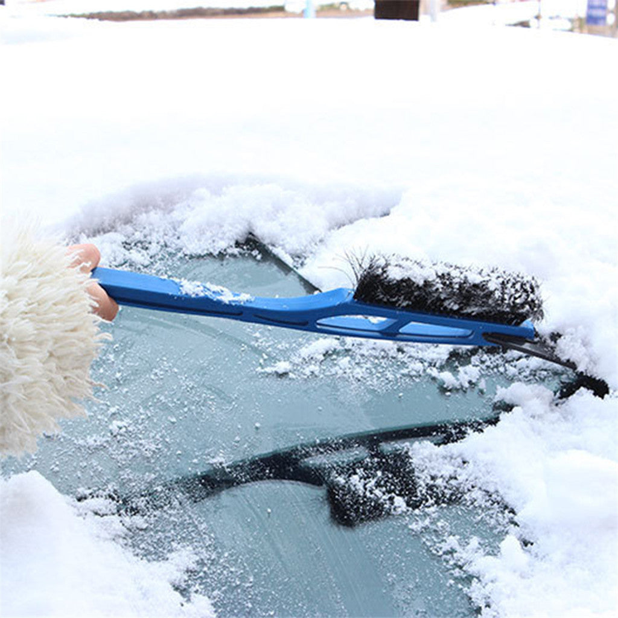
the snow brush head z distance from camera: 1.043 m
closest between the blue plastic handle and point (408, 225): the blue plastic handle
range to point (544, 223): 1.247 m
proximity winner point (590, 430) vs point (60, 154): point (590, 430)
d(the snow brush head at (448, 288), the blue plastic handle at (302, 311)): 0.125 m
